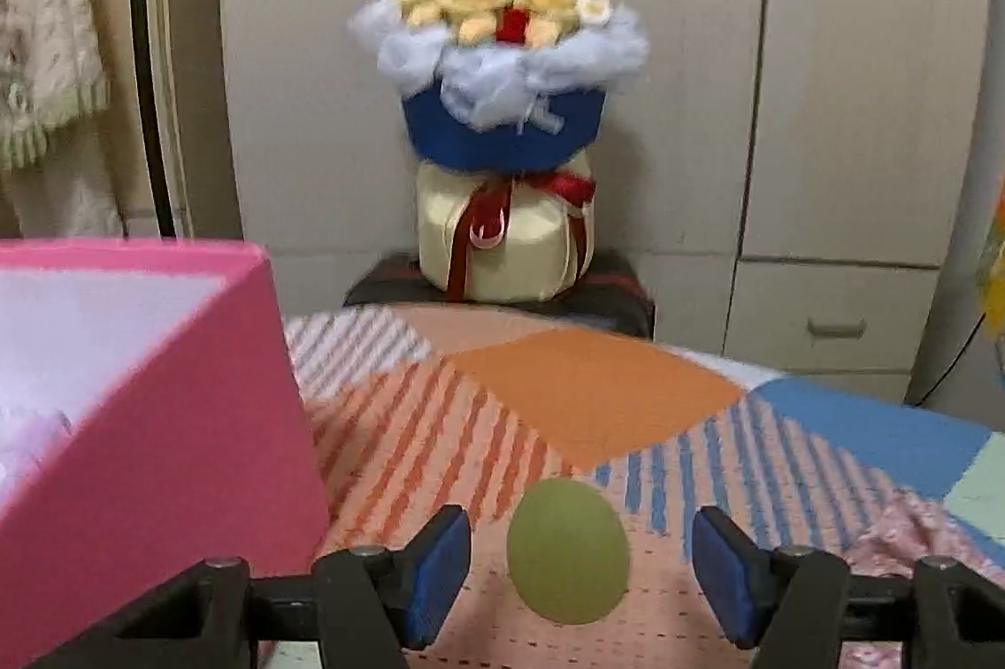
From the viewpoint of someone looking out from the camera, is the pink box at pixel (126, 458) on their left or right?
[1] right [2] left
[2]
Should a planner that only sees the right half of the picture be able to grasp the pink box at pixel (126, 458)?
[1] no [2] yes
[1]
